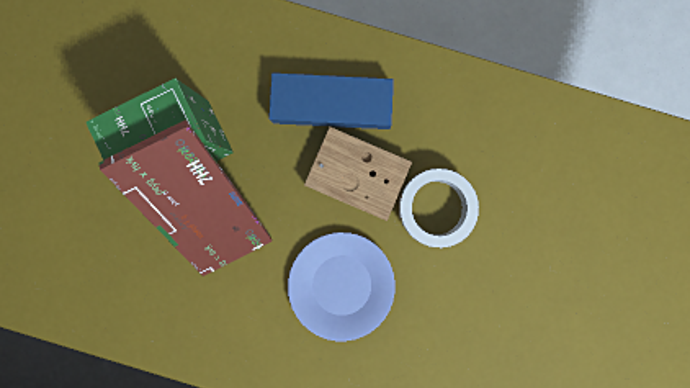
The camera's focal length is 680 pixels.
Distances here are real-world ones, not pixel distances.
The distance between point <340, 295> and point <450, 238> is 0.176 metres.
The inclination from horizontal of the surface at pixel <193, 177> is 53 degrees.
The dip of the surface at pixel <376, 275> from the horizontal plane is 25 degrees.
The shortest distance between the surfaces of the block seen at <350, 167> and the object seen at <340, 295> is 0.034 metres.
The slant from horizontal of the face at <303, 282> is 26 degrees.
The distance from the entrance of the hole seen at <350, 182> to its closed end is 0.004 metres.
